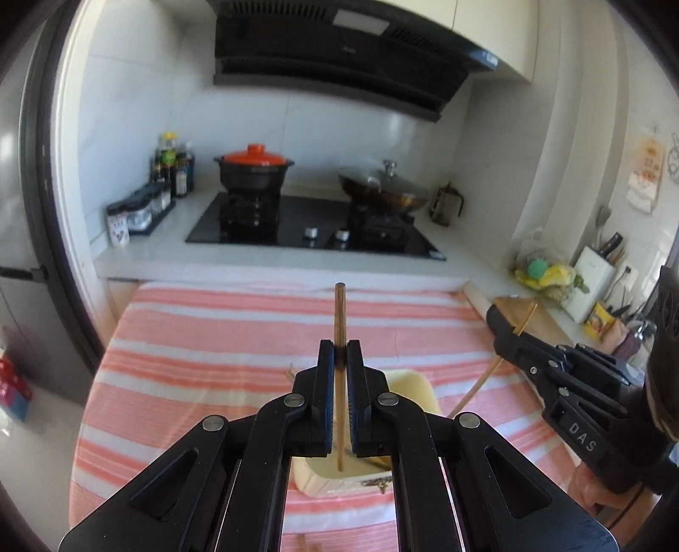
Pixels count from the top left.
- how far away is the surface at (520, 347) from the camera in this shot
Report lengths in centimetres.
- 14cm.
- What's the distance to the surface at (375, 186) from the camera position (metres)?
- 0.69m.
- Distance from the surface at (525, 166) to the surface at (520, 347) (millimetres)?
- 880mm.
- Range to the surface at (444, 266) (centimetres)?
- 74cm.
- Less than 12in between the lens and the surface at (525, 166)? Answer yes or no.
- No.
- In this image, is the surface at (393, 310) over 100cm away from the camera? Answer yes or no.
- No.
